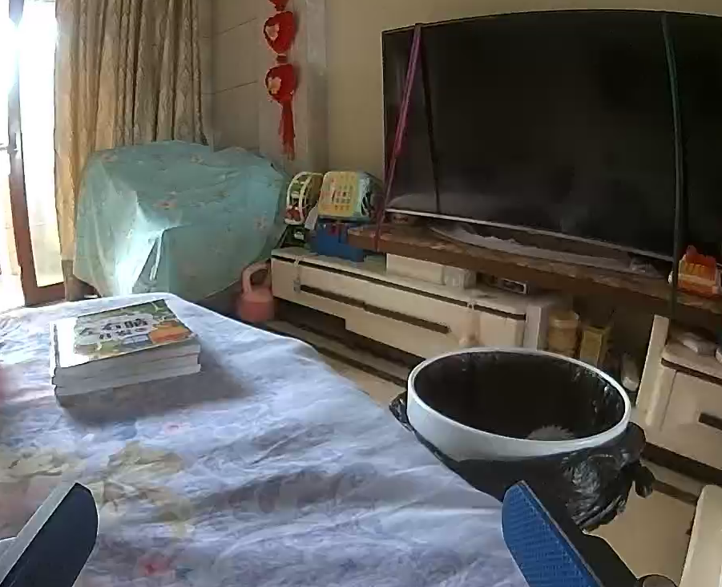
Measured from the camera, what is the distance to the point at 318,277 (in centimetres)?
180.8

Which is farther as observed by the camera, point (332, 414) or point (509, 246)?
point (509, 246)

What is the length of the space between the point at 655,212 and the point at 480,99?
624 millimetres

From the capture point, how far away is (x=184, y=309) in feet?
2.166

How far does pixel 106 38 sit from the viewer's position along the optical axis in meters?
2.009

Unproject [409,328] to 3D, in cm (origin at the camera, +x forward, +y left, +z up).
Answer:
(156.5, -15.3, -10.7)

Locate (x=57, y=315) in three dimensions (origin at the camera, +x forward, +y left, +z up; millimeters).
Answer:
(628, 435, -23)

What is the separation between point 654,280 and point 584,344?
0.268 m

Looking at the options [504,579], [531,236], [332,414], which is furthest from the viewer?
[531,236]

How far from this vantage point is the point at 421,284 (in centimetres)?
154.9

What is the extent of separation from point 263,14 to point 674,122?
1.816m

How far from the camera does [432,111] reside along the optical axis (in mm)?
1576

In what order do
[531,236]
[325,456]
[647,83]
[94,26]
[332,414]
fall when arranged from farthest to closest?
1. [94,26]
2. [531,236]
3. [647,83]
4. [332,414]
5. [325,456]

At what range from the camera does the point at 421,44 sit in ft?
5.012

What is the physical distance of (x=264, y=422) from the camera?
1.230 ft

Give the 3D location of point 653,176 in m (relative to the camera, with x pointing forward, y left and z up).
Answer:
(1.147, -0.783, 0.326)

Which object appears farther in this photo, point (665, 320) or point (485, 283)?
point (485, 283)

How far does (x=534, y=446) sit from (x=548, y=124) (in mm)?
1249

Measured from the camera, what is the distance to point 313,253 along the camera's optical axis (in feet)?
6.234

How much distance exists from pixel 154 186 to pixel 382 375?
1205mm

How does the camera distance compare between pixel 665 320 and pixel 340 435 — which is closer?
pixel 340 435

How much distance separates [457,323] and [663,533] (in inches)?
32.40

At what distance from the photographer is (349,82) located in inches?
77.67
